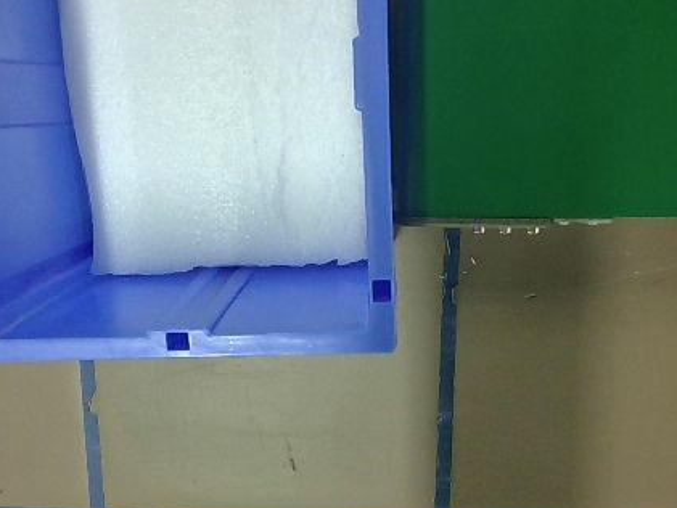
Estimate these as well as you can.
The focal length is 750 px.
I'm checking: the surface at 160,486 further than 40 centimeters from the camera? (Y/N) Y.
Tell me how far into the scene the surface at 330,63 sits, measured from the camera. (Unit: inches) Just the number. 16.3
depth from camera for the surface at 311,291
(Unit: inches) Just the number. 15.8
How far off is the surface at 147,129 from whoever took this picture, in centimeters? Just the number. 42.7
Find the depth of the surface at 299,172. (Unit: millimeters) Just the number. 427
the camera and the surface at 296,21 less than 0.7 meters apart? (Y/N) Y.
